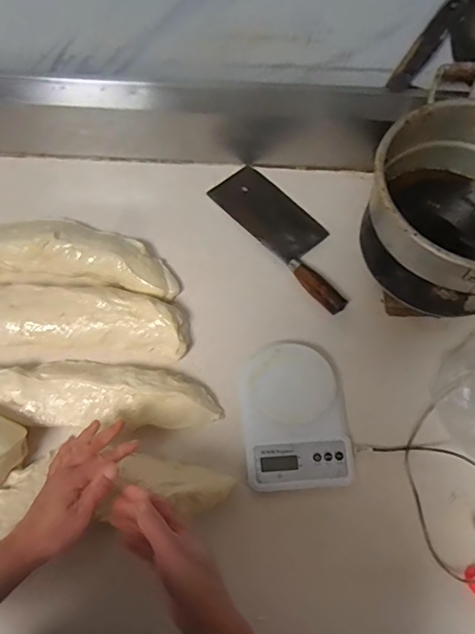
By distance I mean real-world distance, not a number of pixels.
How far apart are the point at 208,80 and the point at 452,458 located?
65.7 centimetres

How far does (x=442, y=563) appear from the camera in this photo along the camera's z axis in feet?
1.901

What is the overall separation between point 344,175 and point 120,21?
0.414m

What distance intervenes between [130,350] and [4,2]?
0.478 meters

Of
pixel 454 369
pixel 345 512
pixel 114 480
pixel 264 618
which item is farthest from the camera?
pixel 454 369

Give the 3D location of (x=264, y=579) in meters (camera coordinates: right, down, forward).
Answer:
(0.034, 0.331, 0.555)

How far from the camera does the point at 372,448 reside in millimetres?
638

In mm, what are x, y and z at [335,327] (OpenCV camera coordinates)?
(150, 22, 735)

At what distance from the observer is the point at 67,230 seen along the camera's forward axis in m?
0.724

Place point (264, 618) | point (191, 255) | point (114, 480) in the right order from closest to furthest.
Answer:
1. point (114, 480)
2. point (264, 618)
3. point (191, 255)

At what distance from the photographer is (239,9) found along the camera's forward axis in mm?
688

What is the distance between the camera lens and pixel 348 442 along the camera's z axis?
632 mm

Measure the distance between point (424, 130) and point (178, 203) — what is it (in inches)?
15.06

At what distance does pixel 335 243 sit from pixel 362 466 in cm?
36.1

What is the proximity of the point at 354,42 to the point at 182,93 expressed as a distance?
252 millimetres

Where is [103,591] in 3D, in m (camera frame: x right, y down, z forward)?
(-0.172, 0.353, 0.555)

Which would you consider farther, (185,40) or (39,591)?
(185,40)

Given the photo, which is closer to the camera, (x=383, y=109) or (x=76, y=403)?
(x=76, y=403)

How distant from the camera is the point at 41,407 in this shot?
60.8 cm

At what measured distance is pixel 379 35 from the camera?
70.0 cm

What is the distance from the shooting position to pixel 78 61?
740mm

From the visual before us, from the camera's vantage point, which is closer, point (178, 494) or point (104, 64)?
point (178, 494)

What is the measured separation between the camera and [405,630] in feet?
1.835
